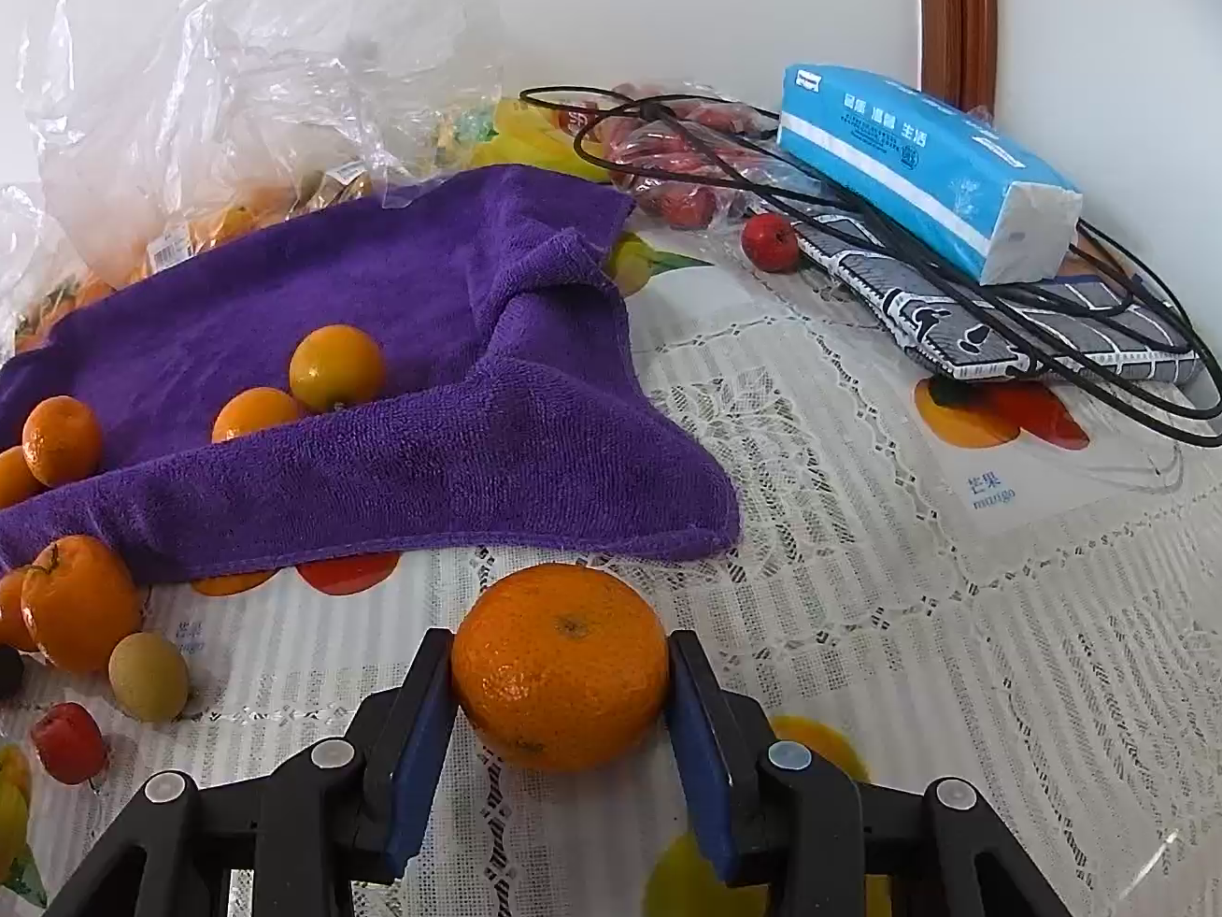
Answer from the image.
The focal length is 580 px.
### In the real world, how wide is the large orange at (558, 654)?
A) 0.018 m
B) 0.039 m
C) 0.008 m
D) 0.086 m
B) 0.039 m

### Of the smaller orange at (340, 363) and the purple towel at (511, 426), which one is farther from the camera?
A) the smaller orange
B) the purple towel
A) the smaller orange

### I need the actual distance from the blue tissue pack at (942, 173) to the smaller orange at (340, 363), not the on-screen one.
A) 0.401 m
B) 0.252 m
B) 0.252 m

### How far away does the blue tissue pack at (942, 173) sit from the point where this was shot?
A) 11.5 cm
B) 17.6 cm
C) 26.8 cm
B) 17.6 cm

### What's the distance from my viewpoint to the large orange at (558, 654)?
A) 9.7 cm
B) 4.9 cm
A) 9.7 cm

